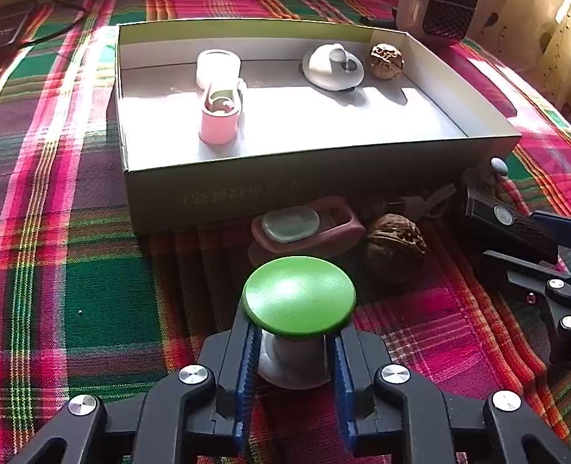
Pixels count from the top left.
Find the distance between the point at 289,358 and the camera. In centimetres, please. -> 10.7 cm
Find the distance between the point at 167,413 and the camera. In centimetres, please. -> 6.7 cm
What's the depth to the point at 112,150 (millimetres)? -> 173 mm
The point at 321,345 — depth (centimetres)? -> 10.6 cm
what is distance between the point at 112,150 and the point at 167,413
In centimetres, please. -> 14.8 cm
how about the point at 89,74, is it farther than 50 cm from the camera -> No
